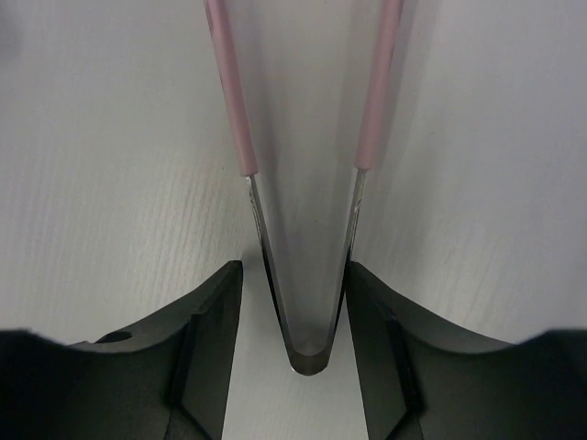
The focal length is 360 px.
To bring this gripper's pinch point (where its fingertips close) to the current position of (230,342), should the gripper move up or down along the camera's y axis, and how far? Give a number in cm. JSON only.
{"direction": "down", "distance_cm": 2.2}

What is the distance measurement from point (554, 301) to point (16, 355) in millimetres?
175

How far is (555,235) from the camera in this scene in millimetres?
143

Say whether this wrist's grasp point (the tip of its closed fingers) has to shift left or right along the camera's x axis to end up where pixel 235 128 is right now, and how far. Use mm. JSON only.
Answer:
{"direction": "left", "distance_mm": 23}

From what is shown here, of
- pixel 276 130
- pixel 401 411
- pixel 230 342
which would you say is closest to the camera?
pixel 401 411

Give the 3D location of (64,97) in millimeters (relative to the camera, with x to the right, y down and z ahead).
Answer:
(-98, -53, 149)

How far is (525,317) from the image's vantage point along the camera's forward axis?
0.486 ft

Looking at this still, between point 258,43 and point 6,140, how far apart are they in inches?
4.57

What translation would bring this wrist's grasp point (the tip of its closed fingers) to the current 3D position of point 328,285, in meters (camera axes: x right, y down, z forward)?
(0.015, 0.007, 0.003)

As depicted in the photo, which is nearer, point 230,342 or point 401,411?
point 401,411

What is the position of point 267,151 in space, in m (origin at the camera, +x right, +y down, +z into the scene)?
(-0.012, -0.029, 0.147)

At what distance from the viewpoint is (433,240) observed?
0.15m

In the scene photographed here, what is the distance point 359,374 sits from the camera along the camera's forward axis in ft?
0.40

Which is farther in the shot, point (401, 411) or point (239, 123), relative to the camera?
point (239, 123)

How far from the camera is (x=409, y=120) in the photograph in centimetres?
14.2

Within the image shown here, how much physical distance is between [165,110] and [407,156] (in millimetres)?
100

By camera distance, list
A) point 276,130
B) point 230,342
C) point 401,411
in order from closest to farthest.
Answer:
point 401,411
point 230,342
point 276,130

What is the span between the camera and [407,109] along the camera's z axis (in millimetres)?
141

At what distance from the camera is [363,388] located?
0.11 metres

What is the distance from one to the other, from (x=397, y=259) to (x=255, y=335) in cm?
6.9

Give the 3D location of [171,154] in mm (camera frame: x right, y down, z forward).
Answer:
(-52, -29, 149)

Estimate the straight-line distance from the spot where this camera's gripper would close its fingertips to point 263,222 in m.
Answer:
0.02

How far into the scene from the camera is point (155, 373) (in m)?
0.06

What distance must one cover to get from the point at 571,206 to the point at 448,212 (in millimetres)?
49

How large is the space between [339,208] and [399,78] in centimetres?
5.6

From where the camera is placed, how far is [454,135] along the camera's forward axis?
0.463 feet
